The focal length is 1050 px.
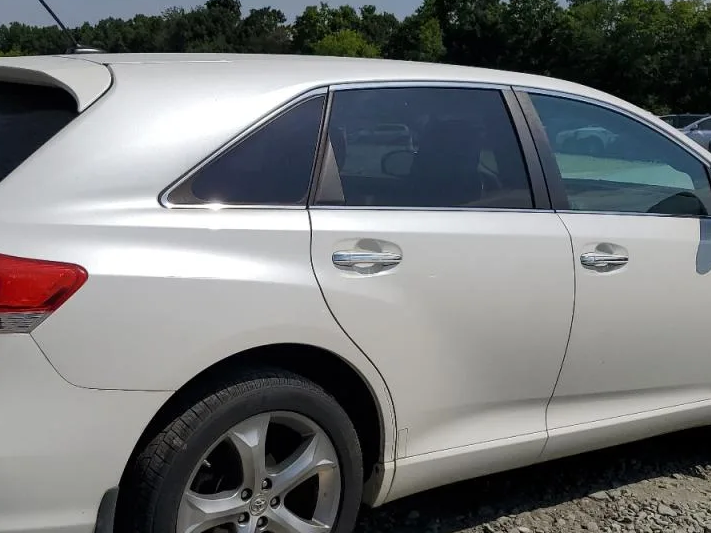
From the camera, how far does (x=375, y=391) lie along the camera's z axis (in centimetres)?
317

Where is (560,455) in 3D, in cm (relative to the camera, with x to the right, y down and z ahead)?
(75, 70, 385)

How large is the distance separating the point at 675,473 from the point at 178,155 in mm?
2788

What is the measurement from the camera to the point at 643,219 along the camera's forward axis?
396 centimetres

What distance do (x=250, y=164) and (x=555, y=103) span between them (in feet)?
4.60

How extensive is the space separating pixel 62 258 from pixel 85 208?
175mm

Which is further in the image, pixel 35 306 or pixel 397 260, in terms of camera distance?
pixel 397 260

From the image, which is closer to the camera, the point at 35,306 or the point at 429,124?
the point at 35,306

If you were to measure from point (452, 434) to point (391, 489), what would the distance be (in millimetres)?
280

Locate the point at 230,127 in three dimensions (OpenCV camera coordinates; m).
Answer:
(-0.36, -0.40, 3.02)

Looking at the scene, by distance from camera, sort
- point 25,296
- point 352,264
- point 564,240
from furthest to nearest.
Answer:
point 564,240, point 352,264, point 25,296

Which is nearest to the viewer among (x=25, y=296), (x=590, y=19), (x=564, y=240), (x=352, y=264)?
(x=25, y=296)

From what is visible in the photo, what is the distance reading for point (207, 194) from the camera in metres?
2.91

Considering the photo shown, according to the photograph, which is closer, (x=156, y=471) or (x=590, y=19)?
(x=156, y=471)

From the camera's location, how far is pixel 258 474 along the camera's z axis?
2930mm

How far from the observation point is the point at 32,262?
2.56 metres

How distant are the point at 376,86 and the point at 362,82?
57 mm

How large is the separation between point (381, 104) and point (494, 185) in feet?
1.59

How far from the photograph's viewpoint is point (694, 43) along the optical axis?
204 feet

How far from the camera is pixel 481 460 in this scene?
354 centimetres

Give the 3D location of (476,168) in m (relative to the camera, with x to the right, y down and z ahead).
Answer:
(0.41, -0.33, 3.58)

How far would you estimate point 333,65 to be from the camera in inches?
138

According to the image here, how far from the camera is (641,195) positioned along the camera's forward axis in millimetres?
4100
